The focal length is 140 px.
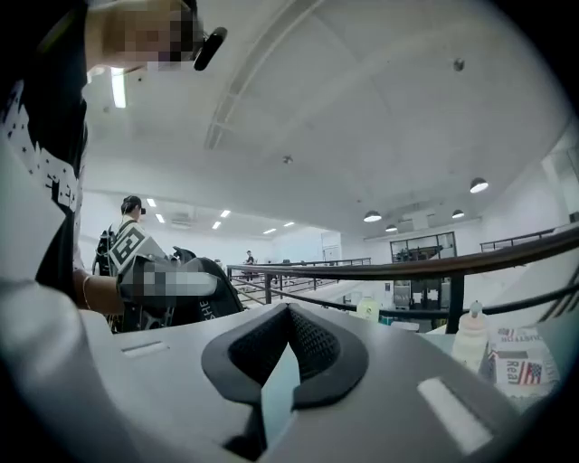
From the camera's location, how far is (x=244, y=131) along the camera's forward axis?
2.255 meters

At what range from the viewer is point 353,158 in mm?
2955

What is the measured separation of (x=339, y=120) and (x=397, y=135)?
1.394 m

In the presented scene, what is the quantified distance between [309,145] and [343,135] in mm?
753

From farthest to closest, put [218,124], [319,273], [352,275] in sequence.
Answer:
[218,124]
[319,273]
[352,275]

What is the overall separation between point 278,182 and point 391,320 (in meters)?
7.767

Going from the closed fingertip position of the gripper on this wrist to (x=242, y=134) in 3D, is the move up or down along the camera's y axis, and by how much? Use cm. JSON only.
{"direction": "up", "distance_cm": 208.4}

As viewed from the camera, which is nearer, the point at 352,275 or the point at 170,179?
the point at 352,275

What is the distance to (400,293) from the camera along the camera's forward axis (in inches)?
234.04

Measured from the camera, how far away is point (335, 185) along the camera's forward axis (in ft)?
12.835

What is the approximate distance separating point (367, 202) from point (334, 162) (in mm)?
2334

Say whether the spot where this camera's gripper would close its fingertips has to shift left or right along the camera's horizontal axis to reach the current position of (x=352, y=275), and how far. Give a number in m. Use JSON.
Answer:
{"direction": "right", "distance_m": 0.325}

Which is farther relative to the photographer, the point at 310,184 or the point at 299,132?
the point at 310,184

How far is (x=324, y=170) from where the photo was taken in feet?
11.132

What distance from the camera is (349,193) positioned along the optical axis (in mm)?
4207

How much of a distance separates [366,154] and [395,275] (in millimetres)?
3433

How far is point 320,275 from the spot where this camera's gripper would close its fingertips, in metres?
0.754

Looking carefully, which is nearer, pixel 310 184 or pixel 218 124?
pixel 218 124

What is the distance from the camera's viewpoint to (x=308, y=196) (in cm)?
401.1

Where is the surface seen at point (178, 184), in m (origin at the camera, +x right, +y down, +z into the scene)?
(-2.215, -1.026, 2.206)

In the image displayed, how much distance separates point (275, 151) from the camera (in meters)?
2.842

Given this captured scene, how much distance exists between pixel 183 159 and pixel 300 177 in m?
2.928

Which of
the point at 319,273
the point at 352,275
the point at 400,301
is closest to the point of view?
the point at 352,275

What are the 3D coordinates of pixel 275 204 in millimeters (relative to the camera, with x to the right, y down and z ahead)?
(-363, -794, 3514)

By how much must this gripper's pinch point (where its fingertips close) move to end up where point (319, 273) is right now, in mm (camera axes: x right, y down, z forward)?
(194, 183, 705)

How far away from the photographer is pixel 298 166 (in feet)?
10.841

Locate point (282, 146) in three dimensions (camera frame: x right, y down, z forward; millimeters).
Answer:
(-148, -1969, 2738)
